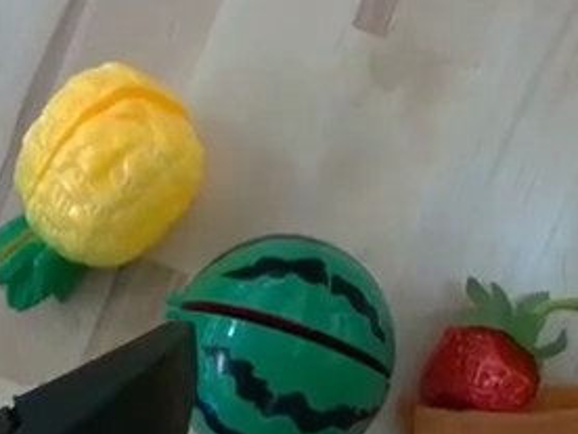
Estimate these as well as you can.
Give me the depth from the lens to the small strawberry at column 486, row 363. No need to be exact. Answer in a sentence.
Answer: Seen from the camera, the small strawberry at column 486, row 363 lies at a depth of 18 centimetres.
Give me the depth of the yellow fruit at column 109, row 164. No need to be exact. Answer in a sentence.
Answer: Seen from the camera, the yellow fruit at column 109, row 164 lies at a depth of 19 centimetres.
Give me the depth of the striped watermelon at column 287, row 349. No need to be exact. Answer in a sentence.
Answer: Seen from the camera, the striped watermelon at column 287, row 349 lies at a depth of 17 centimetres.
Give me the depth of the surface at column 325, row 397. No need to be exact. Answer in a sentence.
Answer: Seen from the camera, the surface at column 325, row 397 lies at a depth of 17 centimetres.
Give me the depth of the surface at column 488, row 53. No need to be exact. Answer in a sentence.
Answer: Seen from the camera, the surface at column 488, row 53 lies at a depth of 22 centimetres.
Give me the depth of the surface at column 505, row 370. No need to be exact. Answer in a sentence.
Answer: Seen from the camera, the surface at column 505, row 370 lies at a depth of 18 centimetres.
